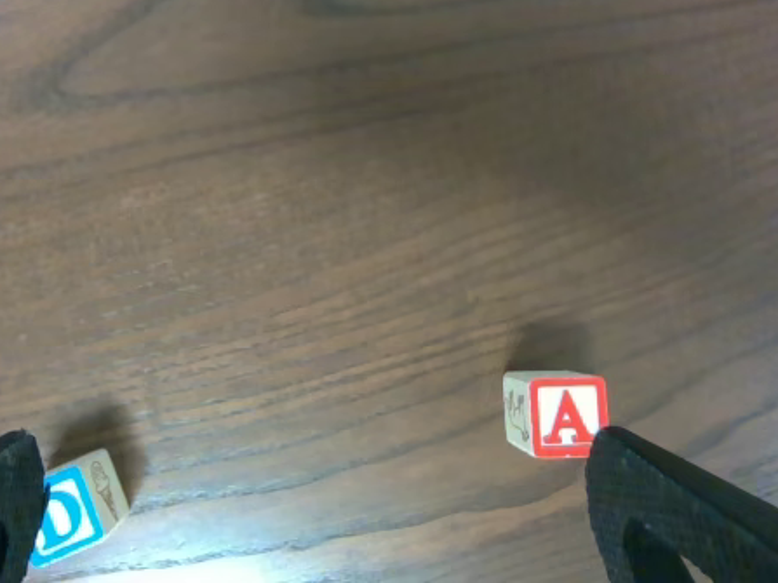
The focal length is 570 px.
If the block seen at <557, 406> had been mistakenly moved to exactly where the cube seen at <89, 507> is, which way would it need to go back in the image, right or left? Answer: right
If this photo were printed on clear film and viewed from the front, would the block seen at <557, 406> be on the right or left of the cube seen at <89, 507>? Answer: right
